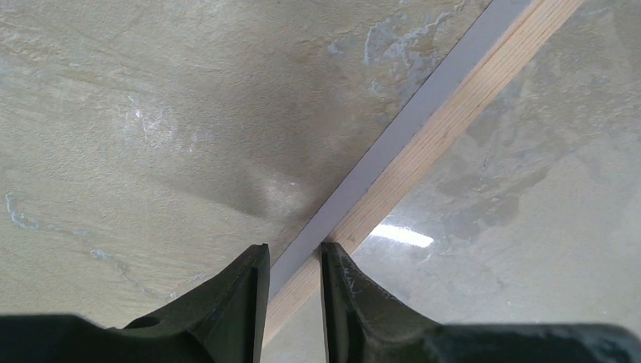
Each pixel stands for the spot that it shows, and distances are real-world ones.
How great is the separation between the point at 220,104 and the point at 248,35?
27 millimetres

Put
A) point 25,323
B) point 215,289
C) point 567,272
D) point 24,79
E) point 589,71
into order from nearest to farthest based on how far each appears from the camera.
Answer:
point 25,323, point 215,289, point 24,79, point 589,71, point 567,272

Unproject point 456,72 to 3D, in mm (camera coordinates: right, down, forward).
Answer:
(51, -41, 136)

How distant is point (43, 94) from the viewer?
126 millimetres

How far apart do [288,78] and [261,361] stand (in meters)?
0.17

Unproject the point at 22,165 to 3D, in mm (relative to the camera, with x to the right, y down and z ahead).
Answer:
(-116, -6, 137)

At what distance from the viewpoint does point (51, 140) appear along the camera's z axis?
134 mm

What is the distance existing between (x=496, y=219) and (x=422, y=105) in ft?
0.26

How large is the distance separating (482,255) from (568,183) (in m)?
0.05

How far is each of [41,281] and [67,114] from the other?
0.287 ft

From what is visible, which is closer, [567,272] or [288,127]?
[288,127]

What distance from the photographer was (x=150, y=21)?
120 mm

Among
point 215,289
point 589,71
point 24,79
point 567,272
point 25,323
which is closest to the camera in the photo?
point 25,323

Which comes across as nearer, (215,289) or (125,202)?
(215,289)

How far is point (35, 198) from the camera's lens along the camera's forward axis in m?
0.14

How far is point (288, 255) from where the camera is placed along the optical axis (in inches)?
6.65

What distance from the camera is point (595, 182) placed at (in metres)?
0.18

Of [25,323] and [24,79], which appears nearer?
[25,323]

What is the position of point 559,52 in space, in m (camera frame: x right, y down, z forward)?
(0.093, -0.050, 0.142)

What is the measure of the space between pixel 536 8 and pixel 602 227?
12.8cm

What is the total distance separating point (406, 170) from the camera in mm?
149

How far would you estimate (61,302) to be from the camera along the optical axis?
0.564 feet

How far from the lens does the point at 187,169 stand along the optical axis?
0.15m
